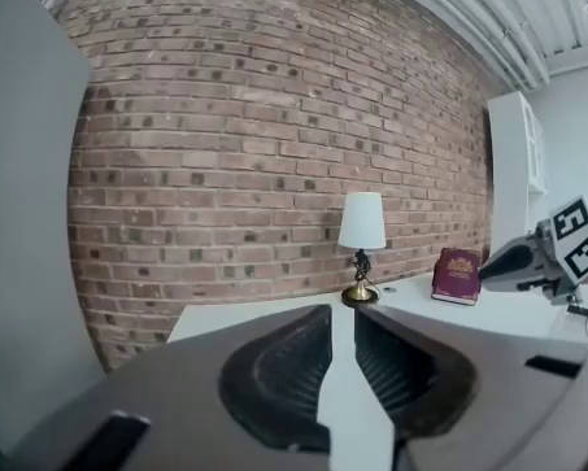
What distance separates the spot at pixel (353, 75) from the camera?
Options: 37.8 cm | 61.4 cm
61.4 cm
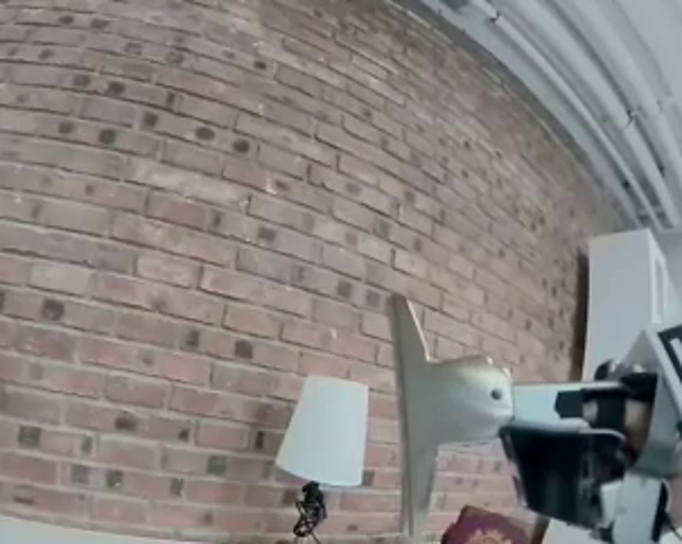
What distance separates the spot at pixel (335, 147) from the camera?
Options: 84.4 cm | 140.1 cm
84.4 cm
